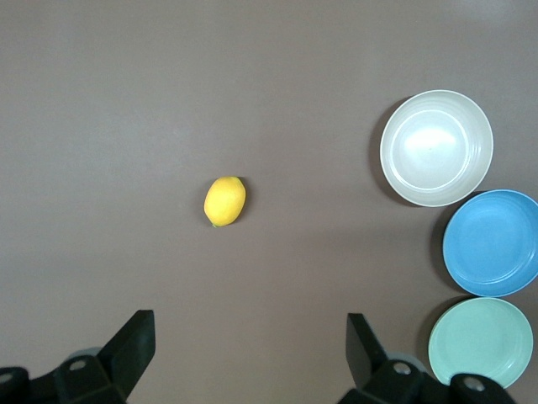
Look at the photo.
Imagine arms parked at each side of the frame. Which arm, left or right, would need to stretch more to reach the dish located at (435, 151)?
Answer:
left
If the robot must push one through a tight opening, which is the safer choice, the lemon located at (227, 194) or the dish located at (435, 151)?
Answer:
the lemon
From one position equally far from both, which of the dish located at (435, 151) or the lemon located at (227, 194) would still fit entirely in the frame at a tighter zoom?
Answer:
the lemon
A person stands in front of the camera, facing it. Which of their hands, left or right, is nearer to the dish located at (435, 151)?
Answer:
left
